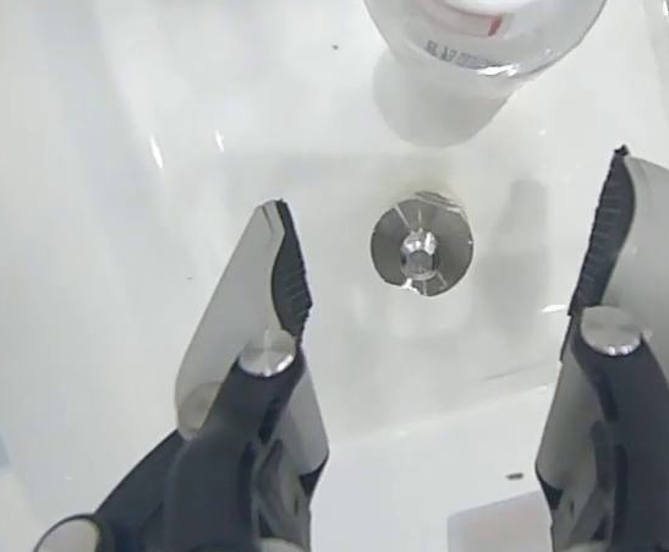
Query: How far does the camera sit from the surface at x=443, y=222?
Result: The surface at x=443, y=222 has a depth from the camera of 17.2 cm.
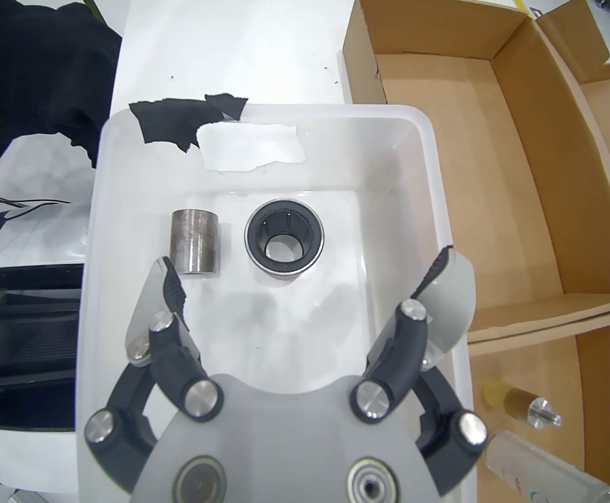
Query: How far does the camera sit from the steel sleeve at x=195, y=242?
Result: The steel sleeve at x=195, y=242 has a depth from the camera of 17.8 cm.
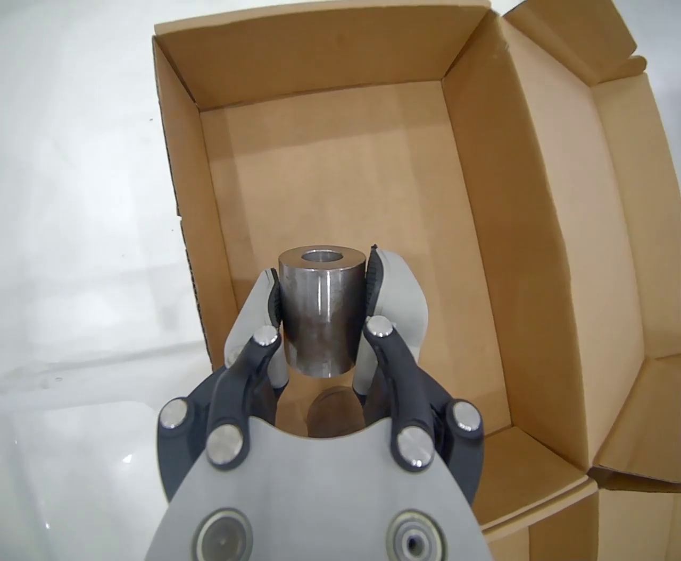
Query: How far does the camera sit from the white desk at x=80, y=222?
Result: The white desk at x=80, y=222 has a depth from the camera of 18.1 cm.
